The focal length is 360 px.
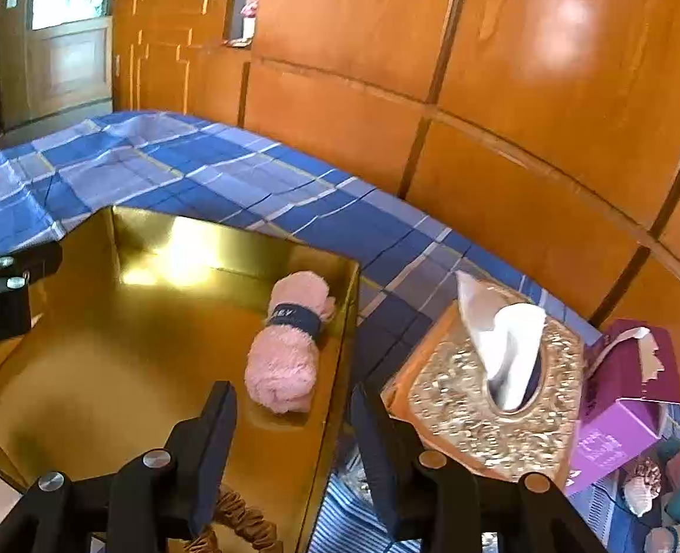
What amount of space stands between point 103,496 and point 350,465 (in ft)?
0.516

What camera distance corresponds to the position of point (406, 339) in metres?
0.336

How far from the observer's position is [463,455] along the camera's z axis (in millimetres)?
147

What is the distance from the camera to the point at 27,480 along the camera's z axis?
0.479ft

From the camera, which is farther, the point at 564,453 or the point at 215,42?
the point at 215,42

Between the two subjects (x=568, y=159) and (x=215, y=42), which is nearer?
(x=568, y=159)

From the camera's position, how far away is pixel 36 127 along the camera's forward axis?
7.045ft

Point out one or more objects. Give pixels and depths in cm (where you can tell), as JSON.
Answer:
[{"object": "rolled pink towel", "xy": [286, 353], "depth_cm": 24.6}, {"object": "ornate gold tissue box", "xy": [485, 401], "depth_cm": 17.1}, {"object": "gold tray", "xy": [342, 329]}, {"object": "brown scrunchie", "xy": [237, 541], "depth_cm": 16.7}, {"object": "purple box", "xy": [620, 412]}]

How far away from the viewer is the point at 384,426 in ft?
0.301

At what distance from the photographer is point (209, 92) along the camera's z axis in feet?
2.381

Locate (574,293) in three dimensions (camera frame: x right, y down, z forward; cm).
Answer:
(36.9, 2.1, 48.0)

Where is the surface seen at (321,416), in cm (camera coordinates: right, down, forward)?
(-1.2, 10.3, 25.3)

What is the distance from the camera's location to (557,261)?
481 millimetres

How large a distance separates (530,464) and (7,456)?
1.089 feet

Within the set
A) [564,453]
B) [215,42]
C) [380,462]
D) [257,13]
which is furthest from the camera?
[215,42]

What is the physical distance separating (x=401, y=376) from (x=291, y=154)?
52.6 centimetres

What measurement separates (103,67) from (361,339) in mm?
3743

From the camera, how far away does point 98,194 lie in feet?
1.381
